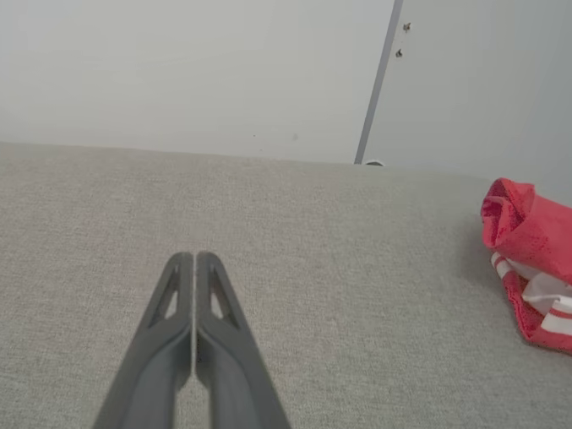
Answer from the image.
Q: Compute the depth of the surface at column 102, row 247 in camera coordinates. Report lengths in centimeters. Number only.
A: 27.2
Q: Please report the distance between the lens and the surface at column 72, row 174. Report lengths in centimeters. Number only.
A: 35.6
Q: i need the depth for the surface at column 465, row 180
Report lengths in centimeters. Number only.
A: 49.4
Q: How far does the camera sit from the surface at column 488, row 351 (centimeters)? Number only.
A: 26.8
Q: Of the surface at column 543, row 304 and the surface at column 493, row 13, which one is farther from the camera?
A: surface at column 493, row 13
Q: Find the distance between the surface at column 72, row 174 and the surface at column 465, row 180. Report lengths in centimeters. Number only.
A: 40.6
